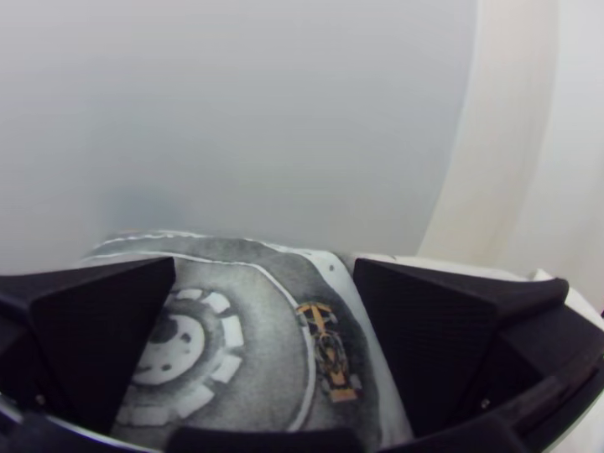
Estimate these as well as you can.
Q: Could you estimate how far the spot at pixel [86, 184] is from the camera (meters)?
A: Maybe 0.224 meters.
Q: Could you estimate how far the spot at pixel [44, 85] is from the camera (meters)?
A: Maybe 0.155 meters.
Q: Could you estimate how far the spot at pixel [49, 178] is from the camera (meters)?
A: Maybe 0.198 meters.
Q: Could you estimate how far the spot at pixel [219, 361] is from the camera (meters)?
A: Maybe 0.086 meters.
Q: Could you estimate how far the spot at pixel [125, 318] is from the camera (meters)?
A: Maybe 0.069 meters.
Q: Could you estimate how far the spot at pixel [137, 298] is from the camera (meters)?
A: Maybe 0.075 meters.
